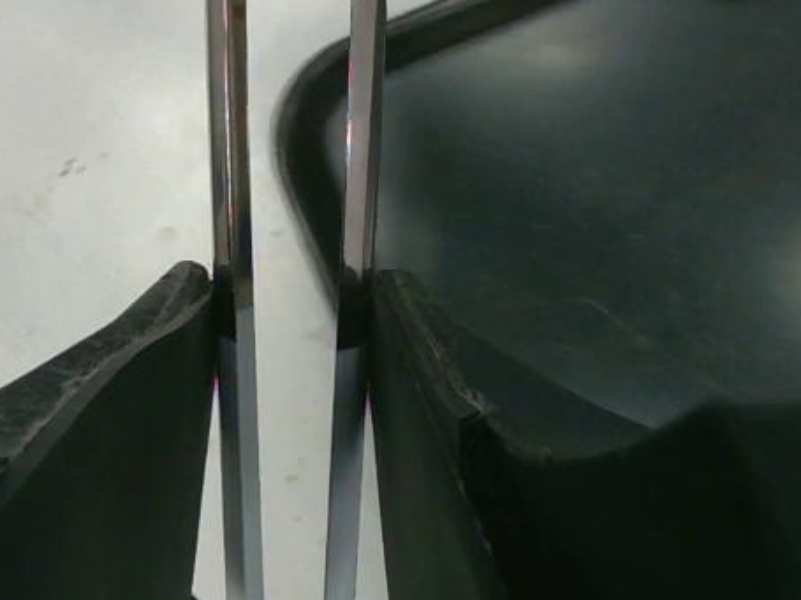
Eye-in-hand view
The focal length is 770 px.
Operator: Should the jaws be shifted right to match up with the black tray at (713,197)?
a: Yes
b: No
Robot: a
Operator: Estimate depth: the black tray at (713,197).
a: 26 centimetres
b: 7 centimetres
c: 3 centimetres
d: 13 centimetres
Robot: a
